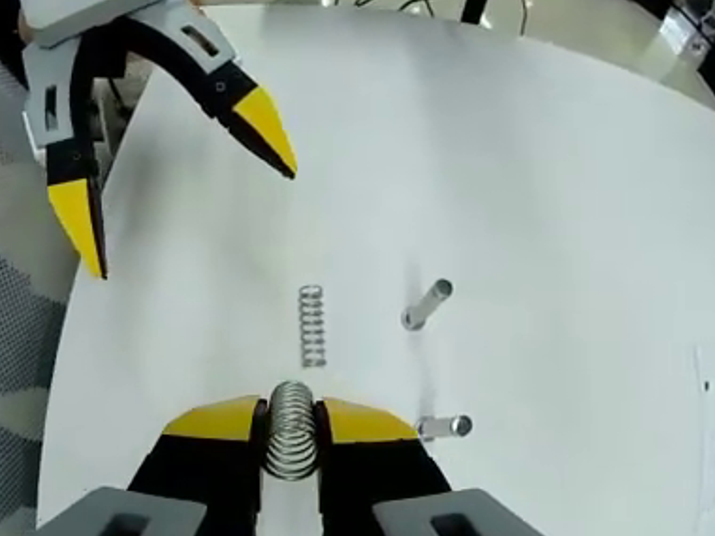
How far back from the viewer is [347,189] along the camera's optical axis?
308 mm

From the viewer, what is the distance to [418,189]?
31.9 cm

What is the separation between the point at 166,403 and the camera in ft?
0.722

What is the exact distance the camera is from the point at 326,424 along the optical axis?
104 mm

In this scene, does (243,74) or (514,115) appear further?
(514,115)

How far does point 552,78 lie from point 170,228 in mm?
480

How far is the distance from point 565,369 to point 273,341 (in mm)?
219

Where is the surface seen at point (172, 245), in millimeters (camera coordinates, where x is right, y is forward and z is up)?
(-132, 265, 15)

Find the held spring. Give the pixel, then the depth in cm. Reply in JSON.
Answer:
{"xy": [290, 444], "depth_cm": 10.4}

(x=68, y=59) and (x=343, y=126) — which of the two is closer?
(x=68, y=59)

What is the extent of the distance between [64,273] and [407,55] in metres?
0.405

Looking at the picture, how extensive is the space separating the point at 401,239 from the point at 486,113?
7.34 inches

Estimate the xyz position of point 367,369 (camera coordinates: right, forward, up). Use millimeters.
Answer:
(8, 252, -65)

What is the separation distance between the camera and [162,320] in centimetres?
24.1

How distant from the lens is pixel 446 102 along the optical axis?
0.372 metres

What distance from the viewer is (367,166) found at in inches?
12.63

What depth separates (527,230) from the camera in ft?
1.049

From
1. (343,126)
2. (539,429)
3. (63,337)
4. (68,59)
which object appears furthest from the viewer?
(343,126)
